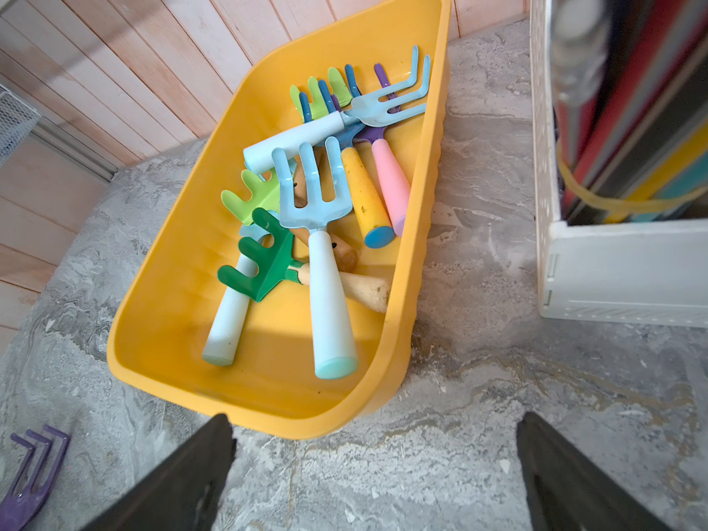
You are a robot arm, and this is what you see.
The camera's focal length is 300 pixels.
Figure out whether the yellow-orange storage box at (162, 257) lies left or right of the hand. Left
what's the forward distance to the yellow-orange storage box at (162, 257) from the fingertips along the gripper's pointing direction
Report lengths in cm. 17.5 centimetres
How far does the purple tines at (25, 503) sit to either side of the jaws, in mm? 348 millimetres left
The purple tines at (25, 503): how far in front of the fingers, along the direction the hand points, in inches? 3.8 inches
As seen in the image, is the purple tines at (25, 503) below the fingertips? Yes
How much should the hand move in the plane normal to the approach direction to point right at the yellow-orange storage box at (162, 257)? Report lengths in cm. 19.4 centimetres left, 2.7 centimetres down
